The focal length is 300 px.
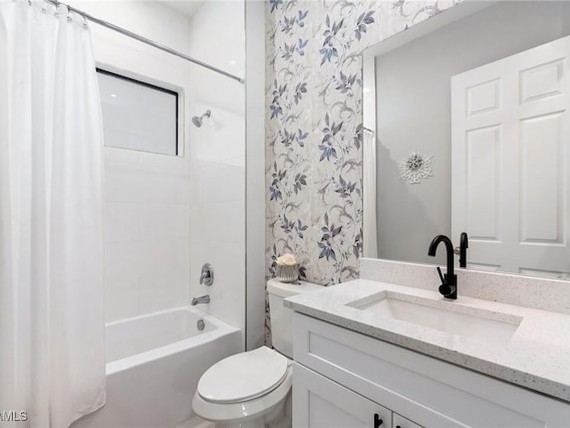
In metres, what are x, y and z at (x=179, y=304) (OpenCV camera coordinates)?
(-0.81, 0.69, 2.26)

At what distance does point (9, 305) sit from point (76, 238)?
12.5 inches

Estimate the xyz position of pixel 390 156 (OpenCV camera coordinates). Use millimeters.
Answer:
(451, -246, 1282)

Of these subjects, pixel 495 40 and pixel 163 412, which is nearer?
pixel 495 40

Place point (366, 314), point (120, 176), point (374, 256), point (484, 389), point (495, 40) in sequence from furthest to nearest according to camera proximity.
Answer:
1. point (120, 176)
2. point (374, 256)
3. point (495, 40)
4. point (366, 314)
5. point (484, 389)

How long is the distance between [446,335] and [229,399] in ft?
2.67

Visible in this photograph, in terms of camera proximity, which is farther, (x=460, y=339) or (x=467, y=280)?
(x=467, y=280)

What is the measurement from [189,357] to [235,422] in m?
0.58

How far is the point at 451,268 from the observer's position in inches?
40.5

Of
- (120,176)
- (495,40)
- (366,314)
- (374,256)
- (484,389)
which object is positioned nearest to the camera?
(484,389)

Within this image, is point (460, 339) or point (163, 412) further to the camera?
point (163, 412)

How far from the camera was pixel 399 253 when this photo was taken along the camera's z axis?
4.07 feet

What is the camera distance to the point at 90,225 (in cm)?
129

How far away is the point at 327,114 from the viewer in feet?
4.94

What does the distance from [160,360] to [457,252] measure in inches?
56.2

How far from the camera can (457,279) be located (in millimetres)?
1058

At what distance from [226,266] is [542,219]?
1573mm

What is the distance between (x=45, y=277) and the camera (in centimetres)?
116

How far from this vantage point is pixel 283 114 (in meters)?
1.76

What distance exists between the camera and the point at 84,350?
1.25 m

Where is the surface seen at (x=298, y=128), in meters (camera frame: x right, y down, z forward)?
(0.07, -0.48, 1.66)

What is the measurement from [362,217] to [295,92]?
2.69ft

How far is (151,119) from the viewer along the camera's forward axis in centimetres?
220
